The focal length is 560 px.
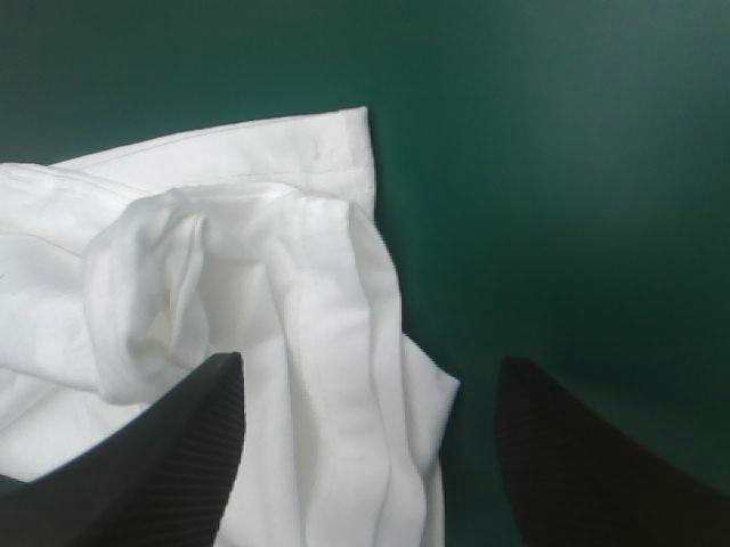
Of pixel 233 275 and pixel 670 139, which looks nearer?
pixel 670 139

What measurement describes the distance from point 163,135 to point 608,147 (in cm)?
15.4

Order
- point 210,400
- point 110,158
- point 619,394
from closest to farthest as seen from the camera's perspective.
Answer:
1. point 210,400
2. point 619,394
3. point 110,158

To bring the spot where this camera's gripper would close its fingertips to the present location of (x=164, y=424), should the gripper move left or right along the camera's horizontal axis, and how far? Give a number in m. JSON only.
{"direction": "left", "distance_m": 0.032}

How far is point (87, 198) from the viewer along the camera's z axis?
227 mm

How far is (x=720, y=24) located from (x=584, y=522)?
0.098 metres

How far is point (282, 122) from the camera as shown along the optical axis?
0.565 ft

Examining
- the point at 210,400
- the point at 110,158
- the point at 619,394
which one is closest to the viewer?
the point at 210,400

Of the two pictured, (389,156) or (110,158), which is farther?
(110,158)

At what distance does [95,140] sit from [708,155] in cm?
21.7

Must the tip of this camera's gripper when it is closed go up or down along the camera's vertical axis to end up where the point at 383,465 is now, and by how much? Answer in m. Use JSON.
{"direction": "down", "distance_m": 0.030}

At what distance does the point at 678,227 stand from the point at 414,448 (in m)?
0.089

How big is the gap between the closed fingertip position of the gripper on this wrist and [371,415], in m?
0.042

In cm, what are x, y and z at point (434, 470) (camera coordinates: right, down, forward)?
(2.0, 6.3, 16.0)

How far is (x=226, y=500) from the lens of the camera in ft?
0.364

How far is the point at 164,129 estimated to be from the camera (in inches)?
8.20

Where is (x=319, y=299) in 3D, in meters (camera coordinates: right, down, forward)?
(-0.013, 0.015, 0.163)

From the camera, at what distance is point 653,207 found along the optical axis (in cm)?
12.4

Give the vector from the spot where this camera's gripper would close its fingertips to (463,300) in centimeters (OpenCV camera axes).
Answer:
(2.6, -1.8, 3.0)

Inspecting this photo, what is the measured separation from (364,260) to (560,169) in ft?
0.185

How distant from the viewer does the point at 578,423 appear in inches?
3.56

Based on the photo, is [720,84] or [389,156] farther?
[389,156]

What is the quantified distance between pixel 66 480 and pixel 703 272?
4.82 inches

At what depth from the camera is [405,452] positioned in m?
0.158

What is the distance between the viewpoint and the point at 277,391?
170 mm

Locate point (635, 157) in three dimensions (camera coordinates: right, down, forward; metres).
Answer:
(0.060, -0.020, 0.124)

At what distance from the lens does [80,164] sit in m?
0.234
